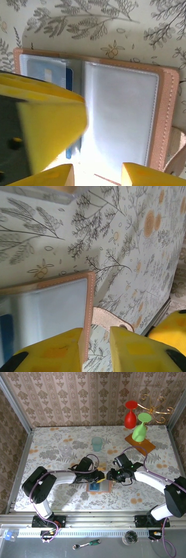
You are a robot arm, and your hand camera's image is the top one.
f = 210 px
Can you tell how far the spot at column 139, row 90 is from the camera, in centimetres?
14.2 centimetres.
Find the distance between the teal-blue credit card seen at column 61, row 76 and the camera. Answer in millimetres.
172 millimetres.
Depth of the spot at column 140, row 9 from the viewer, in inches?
5.3 inches.
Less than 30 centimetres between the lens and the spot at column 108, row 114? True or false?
True.
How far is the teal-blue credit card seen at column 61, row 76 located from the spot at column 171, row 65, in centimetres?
8.6 centimetres.
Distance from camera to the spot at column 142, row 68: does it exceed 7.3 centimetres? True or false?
True.
